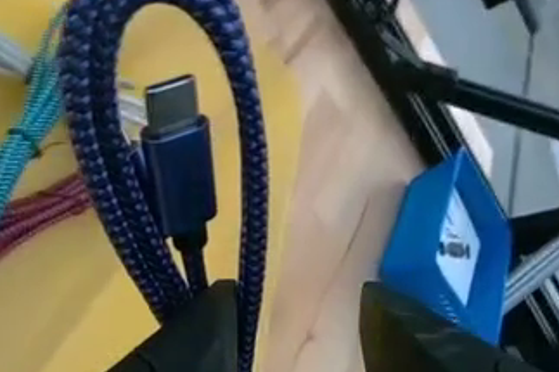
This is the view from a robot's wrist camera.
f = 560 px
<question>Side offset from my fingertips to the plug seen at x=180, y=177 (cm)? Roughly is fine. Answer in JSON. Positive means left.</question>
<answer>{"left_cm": 2}</answer>
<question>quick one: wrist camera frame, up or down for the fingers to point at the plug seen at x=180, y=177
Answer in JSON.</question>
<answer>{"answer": "up"}</answer>
